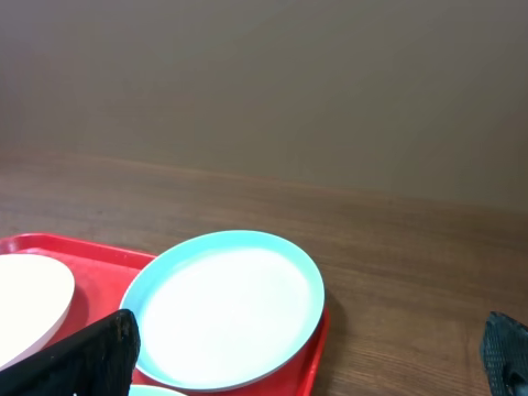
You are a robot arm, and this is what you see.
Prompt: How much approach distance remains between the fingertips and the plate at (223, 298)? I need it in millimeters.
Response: 211

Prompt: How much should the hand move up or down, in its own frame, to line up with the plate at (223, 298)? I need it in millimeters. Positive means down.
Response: 171

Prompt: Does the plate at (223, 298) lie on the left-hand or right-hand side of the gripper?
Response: left

